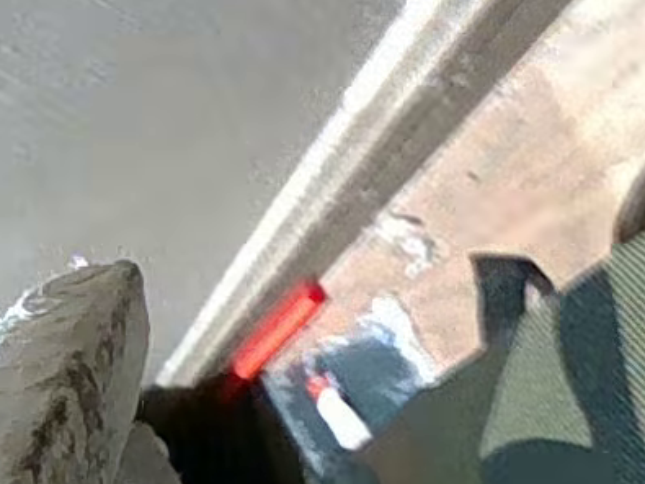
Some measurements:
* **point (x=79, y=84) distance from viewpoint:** 33 cm
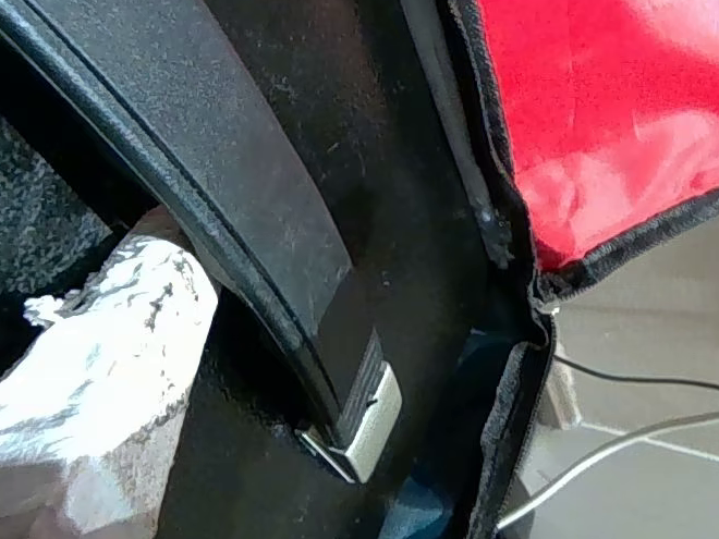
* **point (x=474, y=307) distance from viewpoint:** 24 cm
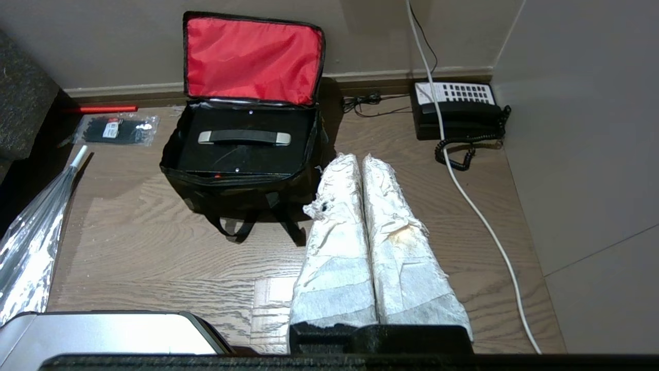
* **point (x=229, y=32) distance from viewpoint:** 72 cm
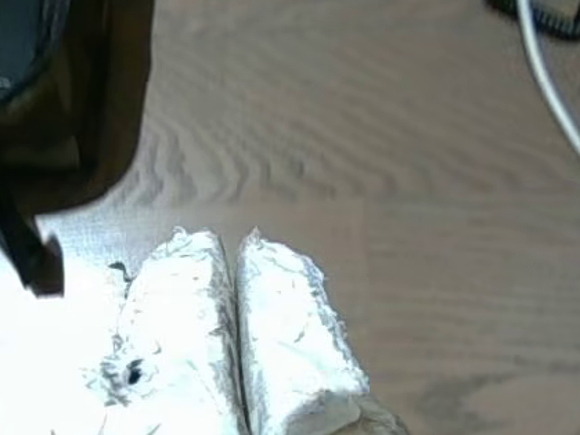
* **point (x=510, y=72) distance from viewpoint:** 71 cm
